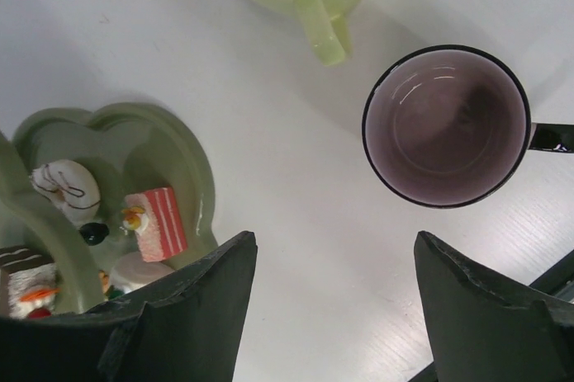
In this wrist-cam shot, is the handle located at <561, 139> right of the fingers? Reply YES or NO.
YES.
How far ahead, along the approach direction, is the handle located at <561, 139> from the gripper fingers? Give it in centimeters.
Approx. 6.2 centimeters.
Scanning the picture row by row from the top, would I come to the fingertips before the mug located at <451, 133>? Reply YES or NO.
NO.
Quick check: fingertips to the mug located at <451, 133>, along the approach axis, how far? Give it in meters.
Approx. 0.125 meters.
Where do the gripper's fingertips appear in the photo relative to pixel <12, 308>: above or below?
Above.
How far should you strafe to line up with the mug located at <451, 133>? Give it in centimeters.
8.7 centimeters to the right.
